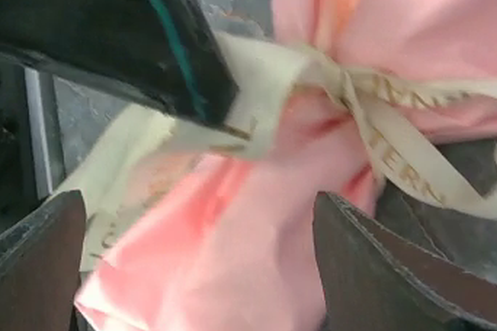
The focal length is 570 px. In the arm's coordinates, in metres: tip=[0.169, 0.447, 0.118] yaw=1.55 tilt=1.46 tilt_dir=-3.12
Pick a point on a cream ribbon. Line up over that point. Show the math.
Cream ribbon: at (111, 177)
Going straight down, the gripper lands at: (263, 268)
Error right in the image ~ -0.088 m
Error up in the image ~ 0.072 m
Image right, in the arm's axes = (cos(yaw), sin(yaw)) = (cos(1.55), sin(1.55)) = (0.021, 1.000)
Image up, in the arm's axes = (-sin(yaw), cos(yaw)) = (-1.000, 0.021)
Move = error right * image right + error up * image up = -0.088 * (0.021, 1.000) + 0.072 * (-1.000, 0.021) = (-0.074, -0.086) m
Target = tip + move = (0.169, 0.447) + (-0.074, -0.086) = (0.095, 0.361) m
Length of the move = sqrt((-0.074)**2 + (-0.086)**2) = 0.113 m
Lined up before the move (within 0.02 m)? 0.113 >= 0.02, so no
